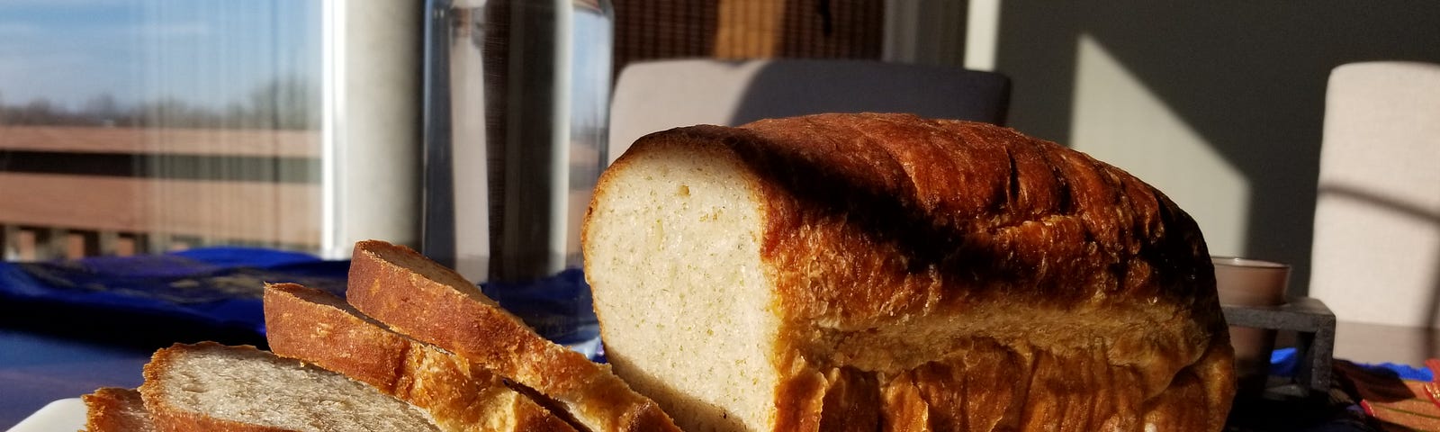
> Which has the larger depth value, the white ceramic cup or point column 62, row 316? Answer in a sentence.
I think point column 62, row 316.
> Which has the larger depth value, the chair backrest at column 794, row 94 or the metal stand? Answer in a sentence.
I think the chair backrest.
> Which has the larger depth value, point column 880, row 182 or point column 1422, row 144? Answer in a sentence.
I think point column 1422, row 144.
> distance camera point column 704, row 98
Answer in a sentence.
Point column 704, row 98 sits about 55.9 inches away.
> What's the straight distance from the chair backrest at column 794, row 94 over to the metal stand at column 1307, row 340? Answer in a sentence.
It comes to 31.6 inches.
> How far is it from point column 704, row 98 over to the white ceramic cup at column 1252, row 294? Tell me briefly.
About 32.7 inches apart.
